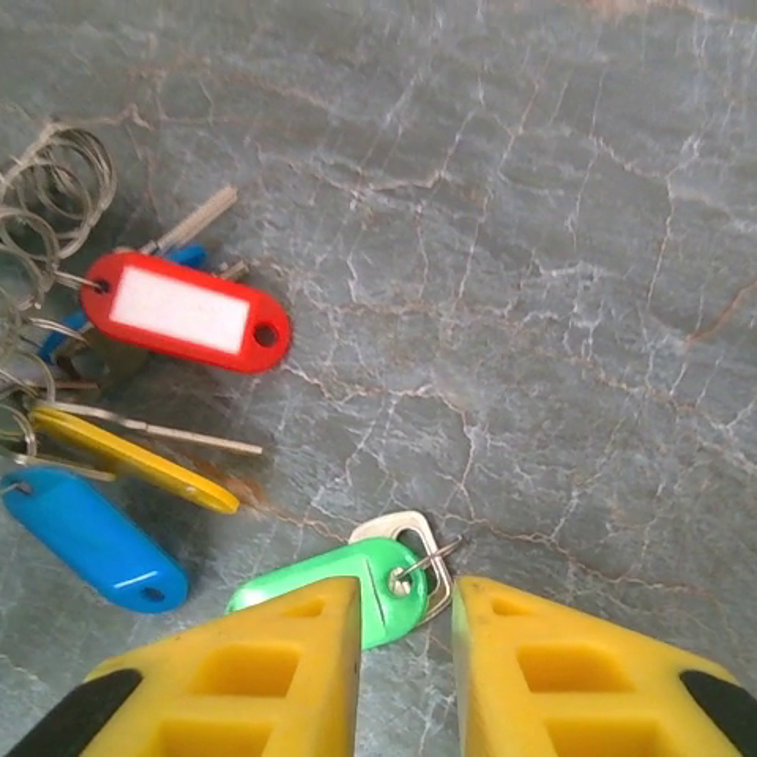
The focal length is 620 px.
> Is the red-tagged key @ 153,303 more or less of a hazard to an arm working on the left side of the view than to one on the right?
More.
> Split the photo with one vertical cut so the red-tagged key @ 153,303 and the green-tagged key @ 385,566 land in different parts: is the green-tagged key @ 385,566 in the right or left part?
Right.
